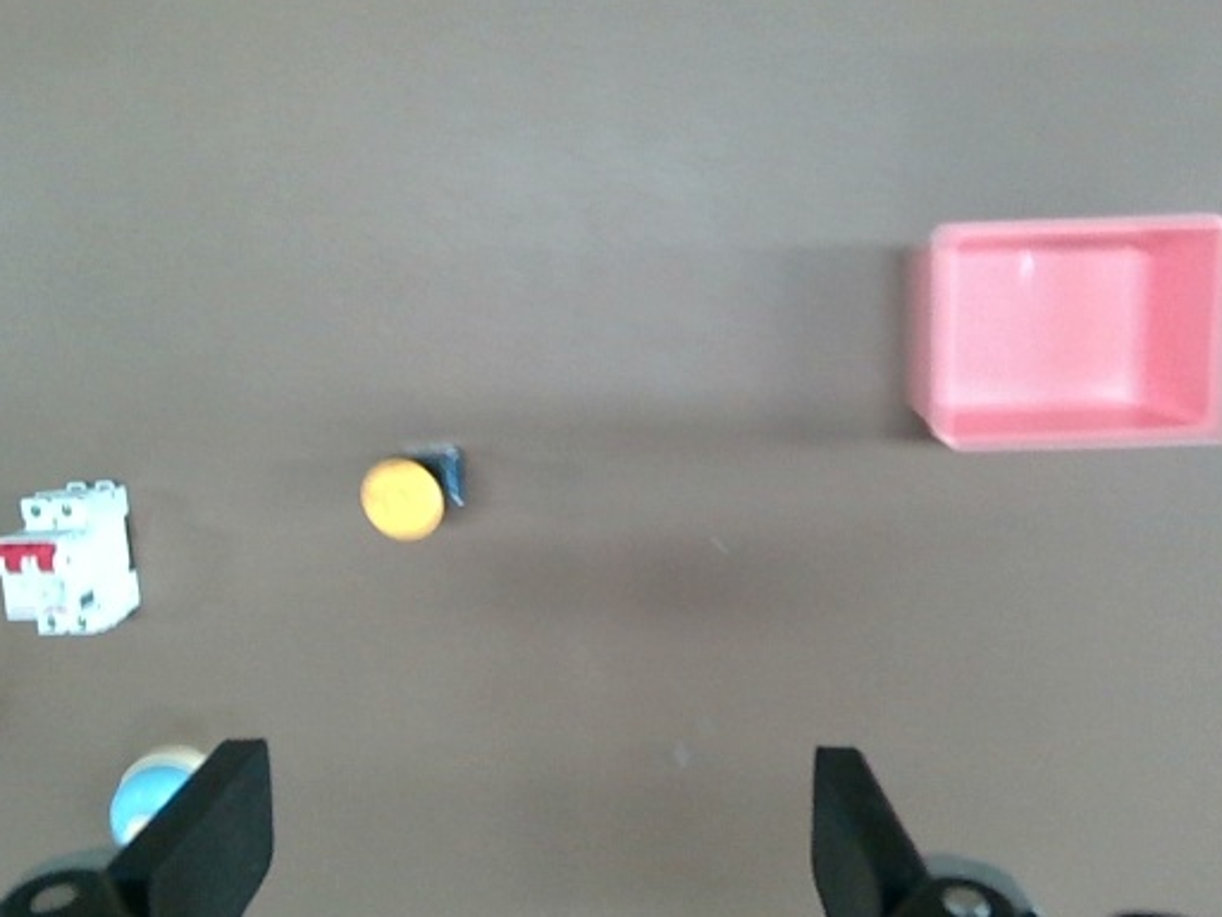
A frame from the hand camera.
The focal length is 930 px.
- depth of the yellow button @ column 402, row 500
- Roughly 18.6 in
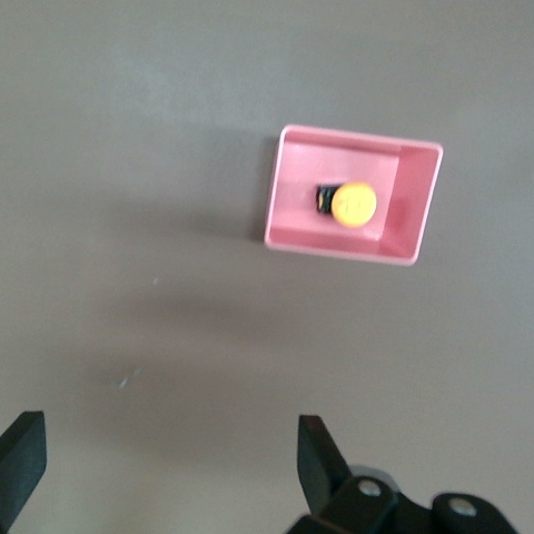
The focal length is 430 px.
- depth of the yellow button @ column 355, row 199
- Roughly 14.8 in
